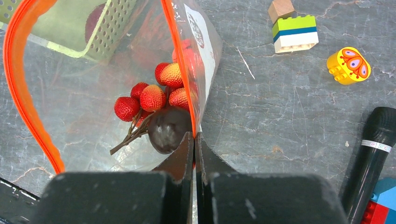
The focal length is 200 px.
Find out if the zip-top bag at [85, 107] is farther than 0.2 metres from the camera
Yes
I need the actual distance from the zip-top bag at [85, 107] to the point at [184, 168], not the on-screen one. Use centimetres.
Estimated: 36.7 centimetres.
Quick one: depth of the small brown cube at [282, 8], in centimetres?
Depth: 35.0 centimetres.
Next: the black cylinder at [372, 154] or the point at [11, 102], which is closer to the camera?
The black cylinder at [372, 154] is closer.
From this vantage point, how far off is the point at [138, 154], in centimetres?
The camera is 37.1 centimetres from the point at [138, 154].
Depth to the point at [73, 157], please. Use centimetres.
Depth: 37.6 centimetres.
